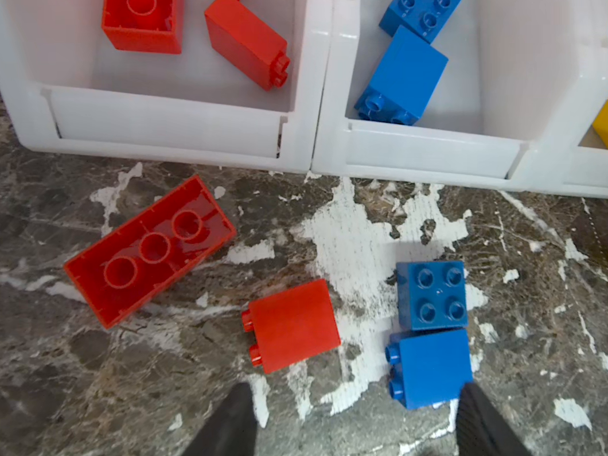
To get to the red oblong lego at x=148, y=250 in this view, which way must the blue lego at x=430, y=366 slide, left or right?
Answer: left
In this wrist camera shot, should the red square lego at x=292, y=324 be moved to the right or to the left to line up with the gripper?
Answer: right
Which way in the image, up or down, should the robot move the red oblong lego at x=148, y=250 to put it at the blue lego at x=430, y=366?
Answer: down
